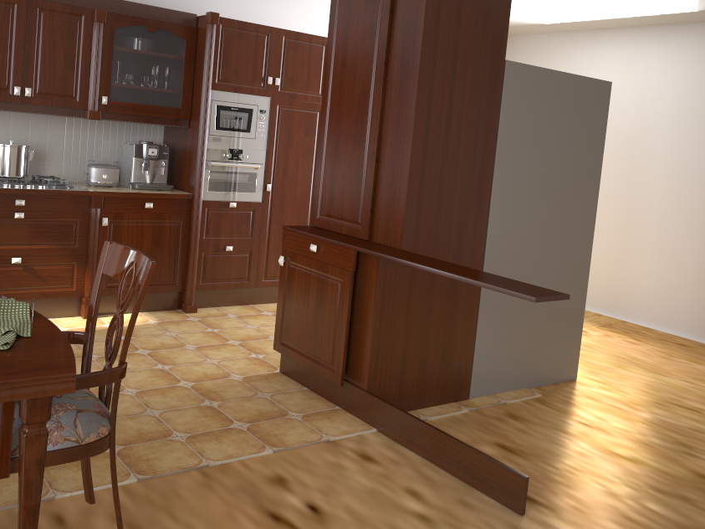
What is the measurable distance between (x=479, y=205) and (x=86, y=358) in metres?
2.21

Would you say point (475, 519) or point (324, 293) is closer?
point (475, 519)

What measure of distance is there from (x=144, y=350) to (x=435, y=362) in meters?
1.65

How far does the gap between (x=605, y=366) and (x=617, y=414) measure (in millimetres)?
929

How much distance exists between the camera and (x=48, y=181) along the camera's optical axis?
4542mm

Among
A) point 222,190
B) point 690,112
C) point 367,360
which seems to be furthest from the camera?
point 690,112

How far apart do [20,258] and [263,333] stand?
153cm

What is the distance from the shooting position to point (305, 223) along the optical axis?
5636 mm

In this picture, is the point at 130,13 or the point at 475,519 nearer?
the point at 475,519

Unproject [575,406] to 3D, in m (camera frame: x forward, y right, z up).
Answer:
(4.00, 1.18, -0.74)

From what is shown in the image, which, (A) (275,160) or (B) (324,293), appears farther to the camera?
(A) (275,160)

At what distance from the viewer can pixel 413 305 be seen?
11.7ft

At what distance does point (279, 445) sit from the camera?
3.14m

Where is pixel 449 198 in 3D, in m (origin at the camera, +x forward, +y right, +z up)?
(3.56, 0.47, 0.32)

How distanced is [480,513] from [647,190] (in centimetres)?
413

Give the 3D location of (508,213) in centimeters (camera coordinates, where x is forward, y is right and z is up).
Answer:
(384, 81, 27)

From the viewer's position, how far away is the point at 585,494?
9.80 ft

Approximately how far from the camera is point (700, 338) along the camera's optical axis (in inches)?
227

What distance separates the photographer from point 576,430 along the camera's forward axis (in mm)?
3653

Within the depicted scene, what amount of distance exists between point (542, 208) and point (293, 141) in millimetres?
2134

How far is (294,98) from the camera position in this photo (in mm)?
5362

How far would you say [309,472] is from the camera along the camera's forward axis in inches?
116

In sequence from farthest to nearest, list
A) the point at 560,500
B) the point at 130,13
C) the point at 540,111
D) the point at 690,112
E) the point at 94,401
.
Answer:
the point at 690,112 > the point at 130,13 > the point at 540,111 > the point at 560,500 > the point at 94,401
